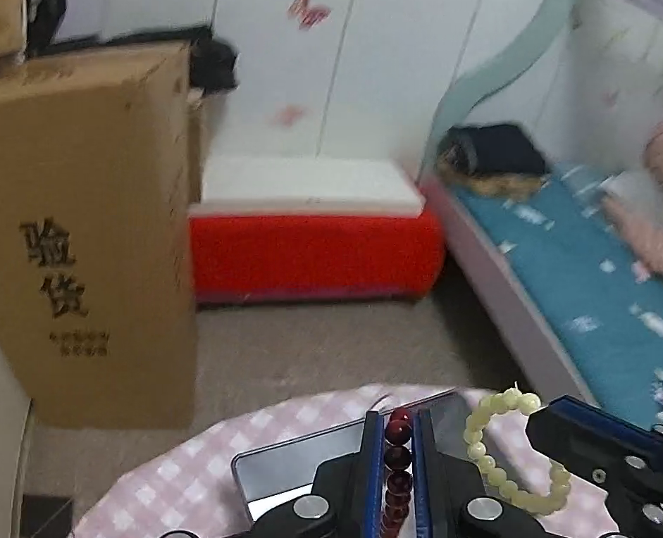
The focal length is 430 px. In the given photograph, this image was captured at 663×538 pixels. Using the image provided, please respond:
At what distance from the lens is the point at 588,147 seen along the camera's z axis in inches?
62.09

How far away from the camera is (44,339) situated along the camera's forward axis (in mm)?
790

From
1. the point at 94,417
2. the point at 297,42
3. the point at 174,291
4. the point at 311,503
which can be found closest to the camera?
the point at 311,503

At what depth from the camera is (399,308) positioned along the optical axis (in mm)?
1496

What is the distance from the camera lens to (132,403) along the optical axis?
0.950 m

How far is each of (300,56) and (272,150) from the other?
0.332m

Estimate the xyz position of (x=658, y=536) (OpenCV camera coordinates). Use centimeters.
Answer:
(7.9, 6.5, 6.9)

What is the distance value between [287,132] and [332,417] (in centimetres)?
124.4

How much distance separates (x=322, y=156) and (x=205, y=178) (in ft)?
1.392

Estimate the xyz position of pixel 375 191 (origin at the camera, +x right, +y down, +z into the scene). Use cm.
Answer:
(13.0, -23.4, 130.3)

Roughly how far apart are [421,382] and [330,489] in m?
1.250

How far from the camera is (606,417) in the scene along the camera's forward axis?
13.5 centimetres

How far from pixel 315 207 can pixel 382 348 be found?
48.2 cm

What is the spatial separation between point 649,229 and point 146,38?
1598 millimetres

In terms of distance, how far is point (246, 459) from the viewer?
0.205 meters

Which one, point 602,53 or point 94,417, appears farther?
point 602,53

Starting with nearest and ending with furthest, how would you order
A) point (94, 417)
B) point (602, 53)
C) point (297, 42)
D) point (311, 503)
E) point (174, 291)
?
point (311, 503)
point (174, 291)
point (94, 417)
point (297, 42)
point (602, 53)

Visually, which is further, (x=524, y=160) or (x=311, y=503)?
(x=524, y=160)

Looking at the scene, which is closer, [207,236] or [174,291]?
[174,291]

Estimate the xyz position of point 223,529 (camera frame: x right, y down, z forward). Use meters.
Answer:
(-0.072, 0.155, 0.227)

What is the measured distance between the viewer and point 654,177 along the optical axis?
1201 millimetres

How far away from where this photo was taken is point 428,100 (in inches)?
55.17

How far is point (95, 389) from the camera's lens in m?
0.902
